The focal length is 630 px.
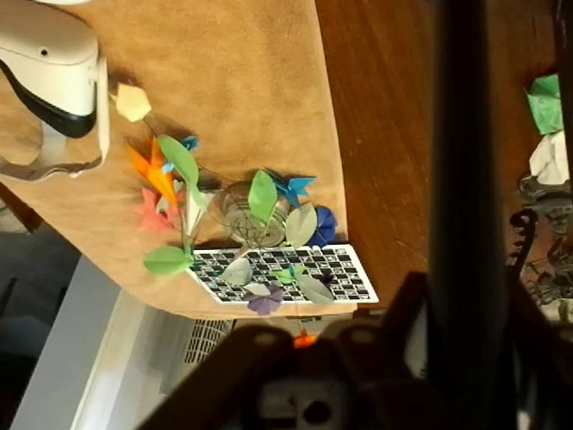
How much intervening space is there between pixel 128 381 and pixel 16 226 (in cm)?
55.6

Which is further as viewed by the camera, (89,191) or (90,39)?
(89,191)

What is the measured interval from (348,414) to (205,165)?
73.0cm

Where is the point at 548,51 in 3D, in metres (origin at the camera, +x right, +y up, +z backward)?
(0.260, 0.163, -0.617)

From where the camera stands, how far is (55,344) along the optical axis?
6.250 ft

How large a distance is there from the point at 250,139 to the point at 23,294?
237.8cm

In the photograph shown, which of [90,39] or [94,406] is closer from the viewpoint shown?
[90,39]

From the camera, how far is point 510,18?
23.58 inches

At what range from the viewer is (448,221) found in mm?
144

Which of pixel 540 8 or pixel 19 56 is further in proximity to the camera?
pixel 19 56

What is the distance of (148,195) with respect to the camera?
0.85 metres

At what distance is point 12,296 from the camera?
2.87m

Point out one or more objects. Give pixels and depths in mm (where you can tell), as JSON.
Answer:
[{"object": "white headset", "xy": [12, 56], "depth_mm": 626}, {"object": "pole", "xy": [464, 142]}, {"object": "tan cloth", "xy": [228, 40], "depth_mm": 672}]

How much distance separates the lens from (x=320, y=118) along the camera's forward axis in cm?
73.6

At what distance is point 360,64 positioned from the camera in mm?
671

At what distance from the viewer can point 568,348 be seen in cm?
11.8

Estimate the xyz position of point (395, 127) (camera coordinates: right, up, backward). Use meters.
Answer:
(0.128, 0.102, -0.731)

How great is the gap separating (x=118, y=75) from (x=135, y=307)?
1.31 meters
